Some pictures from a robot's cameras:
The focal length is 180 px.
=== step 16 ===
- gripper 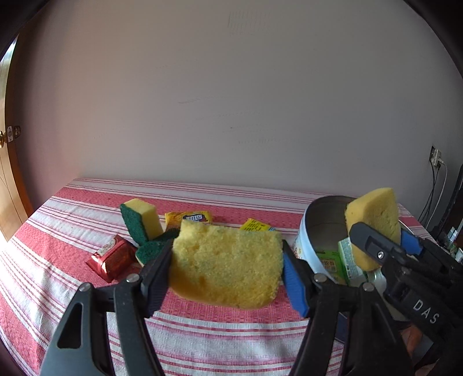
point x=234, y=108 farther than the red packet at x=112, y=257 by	173 mm.
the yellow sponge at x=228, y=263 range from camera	95 mm.
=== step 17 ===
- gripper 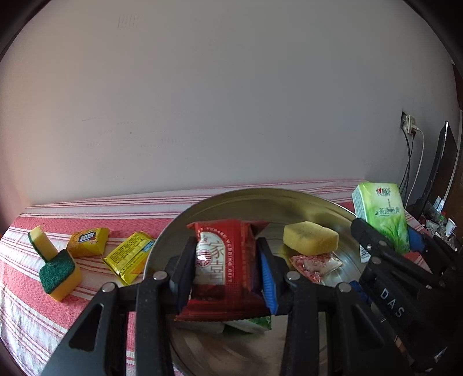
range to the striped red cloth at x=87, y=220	275 mm.
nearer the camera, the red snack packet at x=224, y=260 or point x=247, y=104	The red snack packet at x=224, y=260.
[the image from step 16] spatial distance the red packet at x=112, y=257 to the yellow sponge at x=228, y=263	162 mm.
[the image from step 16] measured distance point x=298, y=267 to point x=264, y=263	20 mm.
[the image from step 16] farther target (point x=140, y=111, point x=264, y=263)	Point x=140, y=111.
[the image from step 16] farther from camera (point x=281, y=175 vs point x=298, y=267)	Point x=281, y=175.
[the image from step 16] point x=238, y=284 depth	88 mm.
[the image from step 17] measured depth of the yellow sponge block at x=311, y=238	190 mm.
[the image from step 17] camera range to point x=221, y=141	352 mm.
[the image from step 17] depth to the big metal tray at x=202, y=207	220 mm.
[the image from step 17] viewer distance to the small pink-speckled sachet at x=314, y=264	179 mm.
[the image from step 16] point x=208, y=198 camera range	366 mm.
